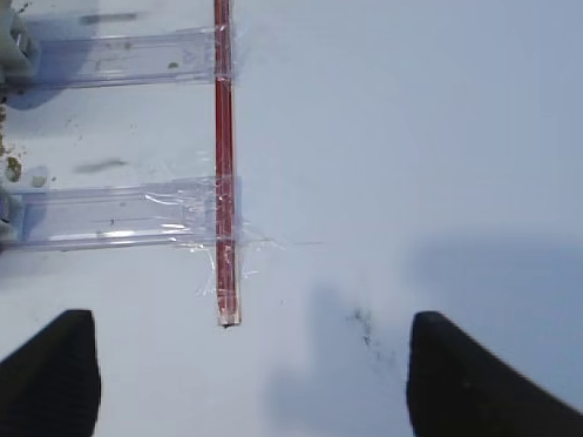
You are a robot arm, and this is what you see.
[request] Is the gripper currently to the right of the red strip, so that it must move left? (Y/N)
[reply] Y.
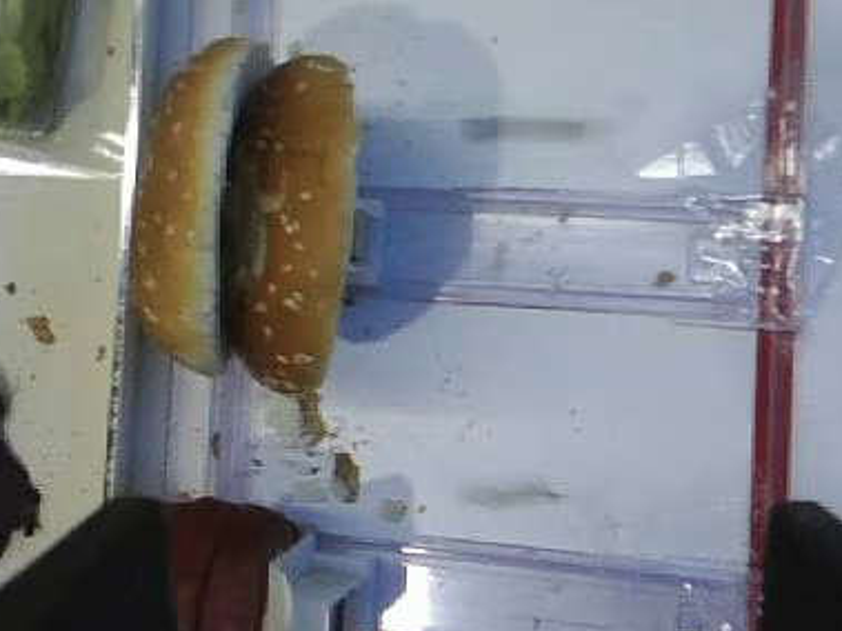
[request] Is the gripper currently to the right of the red strip, so that it must move left? (Y/N)
[reply] N.
